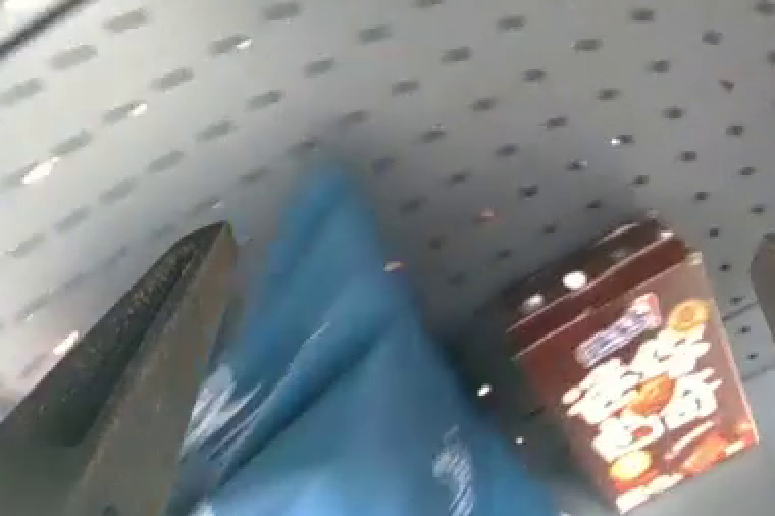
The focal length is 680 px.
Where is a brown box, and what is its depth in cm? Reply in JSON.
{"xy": [614, 333], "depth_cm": 30.9}
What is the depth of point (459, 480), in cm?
27.7
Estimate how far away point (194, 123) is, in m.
0.27
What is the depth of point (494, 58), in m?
0.28
